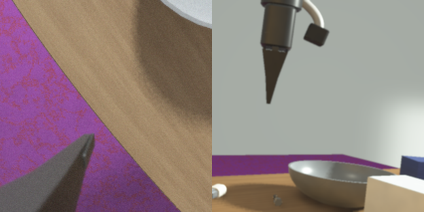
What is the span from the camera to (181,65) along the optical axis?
0.210 metres

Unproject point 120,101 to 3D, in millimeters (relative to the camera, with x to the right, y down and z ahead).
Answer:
(13, -4, 233)

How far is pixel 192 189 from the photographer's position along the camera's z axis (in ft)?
0.850

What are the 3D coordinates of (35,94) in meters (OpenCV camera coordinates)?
(-0.306, -0.043, 1.095)

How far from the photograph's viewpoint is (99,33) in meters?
0.212

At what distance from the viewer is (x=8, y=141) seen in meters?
1.227

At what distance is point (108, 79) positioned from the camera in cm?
22.7

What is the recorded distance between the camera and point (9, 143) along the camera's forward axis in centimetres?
123.1

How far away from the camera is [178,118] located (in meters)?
0.229

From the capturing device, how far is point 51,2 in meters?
0.209

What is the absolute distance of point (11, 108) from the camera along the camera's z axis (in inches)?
45.10
